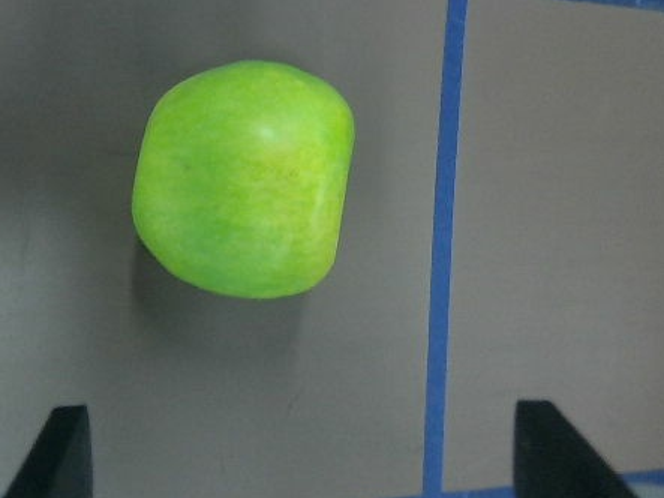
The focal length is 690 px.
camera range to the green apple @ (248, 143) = 21.1 centimeters
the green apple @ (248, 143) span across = 6.7 centimeters
